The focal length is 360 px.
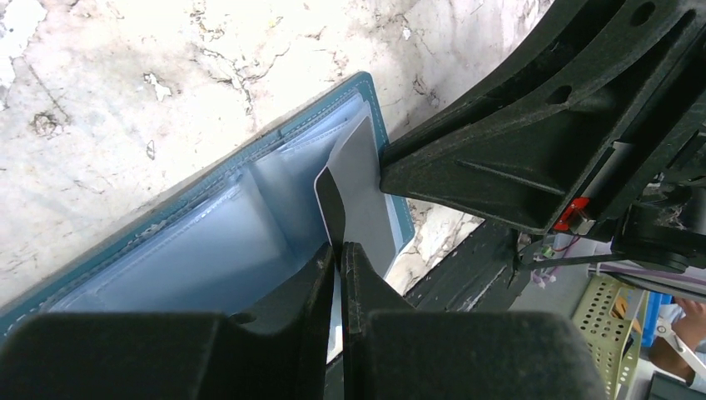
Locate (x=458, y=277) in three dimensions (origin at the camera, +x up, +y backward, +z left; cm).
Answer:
(-5.7, -28.6, -8.1)

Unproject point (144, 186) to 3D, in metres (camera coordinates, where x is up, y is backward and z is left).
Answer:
(0.006, -0.112, 0.066)

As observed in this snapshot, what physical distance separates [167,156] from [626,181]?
0.575 ft

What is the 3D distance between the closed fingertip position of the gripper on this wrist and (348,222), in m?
0.016

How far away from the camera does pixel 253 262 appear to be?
141mm

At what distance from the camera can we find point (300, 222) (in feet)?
0.505

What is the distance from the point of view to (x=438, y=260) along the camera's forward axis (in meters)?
0.256

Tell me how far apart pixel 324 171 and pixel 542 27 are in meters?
0.116

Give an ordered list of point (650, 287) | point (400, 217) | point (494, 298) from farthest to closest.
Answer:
point (650, 287), point (494, 298), point (400, 217)

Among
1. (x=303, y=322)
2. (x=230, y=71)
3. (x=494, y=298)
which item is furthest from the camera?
(x=494, y=298)

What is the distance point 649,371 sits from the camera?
2.145 metres

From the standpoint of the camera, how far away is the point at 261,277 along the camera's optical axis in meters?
0.144

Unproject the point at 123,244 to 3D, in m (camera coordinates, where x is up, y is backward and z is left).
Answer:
(-0.012, -0.110, 0.072)

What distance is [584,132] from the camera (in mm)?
145

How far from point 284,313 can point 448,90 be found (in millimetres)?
189

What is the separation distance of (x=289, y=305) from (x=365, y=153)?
99 millimetres

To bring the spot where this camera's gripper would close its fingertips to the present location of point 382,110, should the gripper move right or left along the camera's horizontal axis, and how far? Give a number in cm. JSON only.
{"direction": "right", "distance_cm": 2.1}

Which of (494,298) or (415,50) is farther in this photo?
(494,298)

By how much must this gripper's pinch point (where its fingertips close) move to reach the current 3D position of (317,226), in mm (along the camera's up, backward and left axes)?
(9, -11, 10)

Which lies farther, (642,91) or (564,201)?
(564,201)

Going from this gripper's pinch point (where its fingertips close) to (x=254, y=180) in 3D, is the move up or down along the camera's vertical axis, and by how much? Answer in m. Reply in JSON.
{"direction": "up", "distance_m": 0.028}

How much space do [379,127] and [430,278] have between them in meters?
0.125

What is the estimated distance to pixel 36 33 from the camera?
3.47 inches

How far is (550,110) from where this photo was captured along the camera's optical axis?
0.135 metres

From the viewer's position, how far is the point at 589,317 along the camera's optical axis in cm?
62.0

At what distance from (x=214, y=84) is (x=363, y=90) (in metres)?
0.071

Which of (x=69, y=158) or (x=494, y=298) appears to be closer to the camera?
(x=69, y=158)
